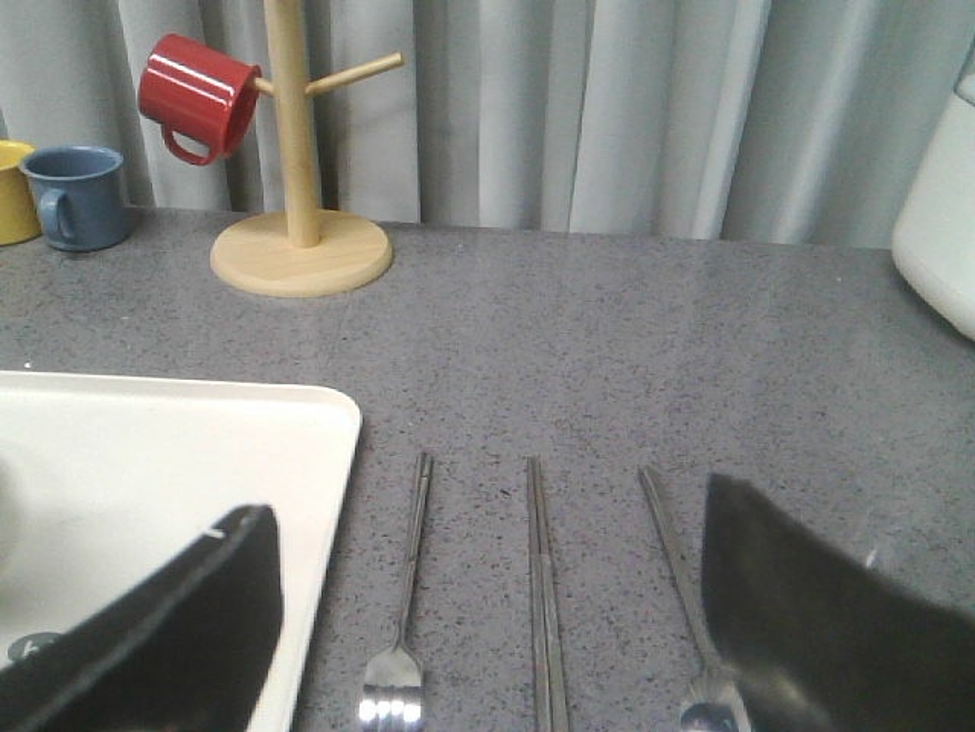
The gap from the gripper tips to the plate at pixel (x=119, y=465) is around 36.8 centimeters.
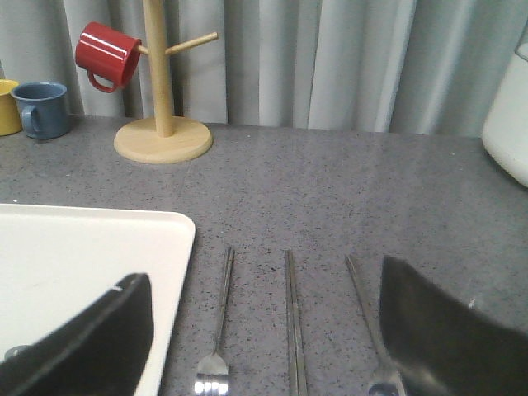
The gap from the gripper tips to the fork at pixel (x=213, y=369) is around 24.1 centimeters.
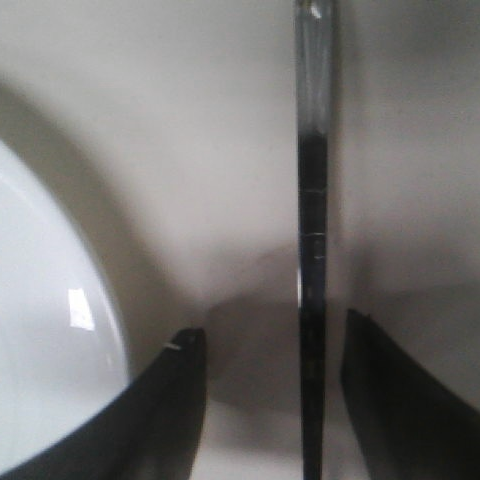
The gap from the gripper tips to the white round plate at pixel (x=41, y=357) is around 6.3 centimeters.
